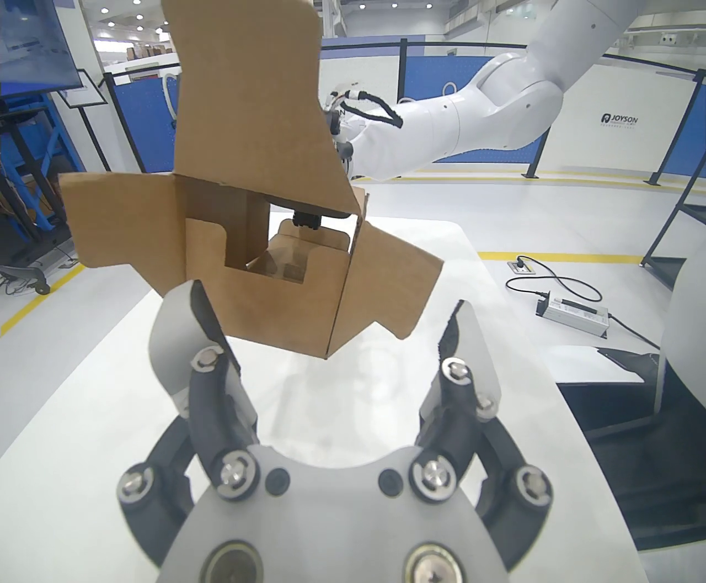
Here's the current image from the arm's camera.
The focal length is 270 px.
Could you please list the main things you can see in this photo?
I can see an open cardboard box on a white table, a gripper, a white robot arm, blue and white barrier panels, a screen, and a power adapter with cables on the floor.
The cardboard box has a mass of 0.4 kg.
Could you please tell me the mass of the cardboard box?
0.4 kg
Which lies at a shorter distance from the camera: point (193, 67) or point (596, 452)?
point (193, 67)
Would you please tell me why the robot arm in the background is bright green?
It's actually white, not green.
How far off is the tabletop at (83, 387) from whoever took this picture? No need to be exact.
30cm
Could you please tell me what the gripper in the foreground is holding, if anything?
Nothing; it is empty.
